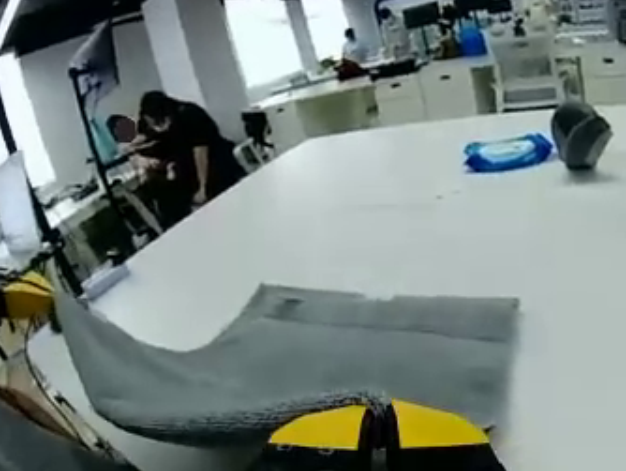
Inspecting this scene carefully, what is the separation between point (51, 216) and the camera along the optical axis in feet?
7.163

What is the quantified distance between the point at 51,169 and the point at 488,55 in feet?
15.273

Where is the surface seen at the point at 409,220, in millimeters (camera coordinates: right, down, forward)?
(153, -24, 614)

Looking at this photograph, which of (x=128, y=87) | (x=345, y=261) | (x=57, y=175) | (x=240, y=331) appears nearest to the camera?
(x=240, y=331)

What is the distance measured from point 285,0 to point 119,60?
2907 millimetres

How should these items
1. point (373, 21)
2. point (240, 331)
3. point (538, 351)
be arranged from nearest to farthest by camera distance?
point (538, 351), point (240, 331), point (373, 21)

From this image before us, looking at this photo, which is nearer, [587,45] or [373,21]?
[587,45]

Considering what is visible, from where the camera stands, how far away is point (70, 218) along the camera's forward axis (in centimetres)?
195.8

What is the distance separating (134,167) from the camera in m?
2.326

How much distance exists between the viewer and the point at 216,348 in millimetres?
446

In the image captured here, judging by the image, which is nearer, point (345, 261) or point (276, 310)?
point (276, 310)

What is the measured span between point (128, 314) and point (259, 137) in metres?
3.209

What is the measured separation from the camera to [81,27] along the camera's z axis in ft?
12.495

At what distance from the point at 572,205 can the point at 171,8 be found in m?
4.730

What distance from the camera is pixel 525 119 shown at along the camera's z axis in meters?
0.932

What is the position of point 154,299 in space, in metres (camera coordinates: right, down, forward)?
(-0.281, 0.111, 0.652)

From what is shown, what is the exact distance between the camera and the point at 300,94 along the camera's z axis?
3694 mm

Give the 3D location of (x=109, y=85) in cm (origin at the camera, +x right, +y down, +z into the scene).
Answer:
(-105.7, -73.9, 171.8)

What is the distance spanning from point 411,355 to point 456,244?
0.693 ft

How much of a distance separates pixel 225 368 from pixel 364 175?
59.5 cm

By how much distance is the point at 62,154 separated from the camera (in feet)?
12.618

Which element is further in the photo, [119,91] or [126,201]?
[119,91]

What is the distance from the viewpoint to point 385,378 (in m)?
0.338
